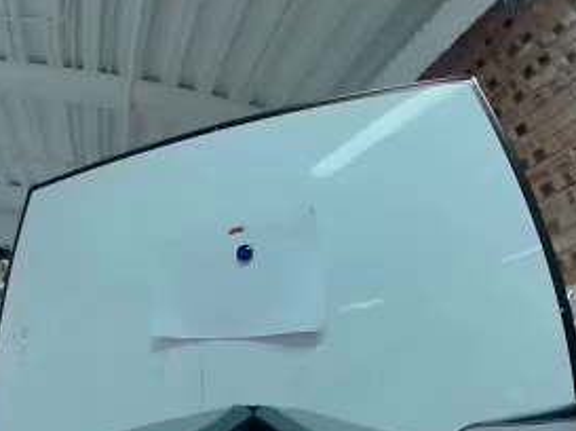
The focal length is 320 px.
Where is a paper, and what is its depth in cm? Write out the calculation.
Pixel: (214, 290)
Opposite edges: (231, 214), (240, 336)
Size in the image = sqrt((240 - 231)^2 + (336 - 214)^2) = 122 px
Real size: about 21.0 cm
Depth = focal length * real size / size in the image = 320 * 21.0 / 122 = 55.1 cm
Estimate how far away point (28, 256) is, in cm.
71.7
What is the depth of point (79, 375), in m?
0.55
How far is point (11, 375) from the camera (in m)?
0.61
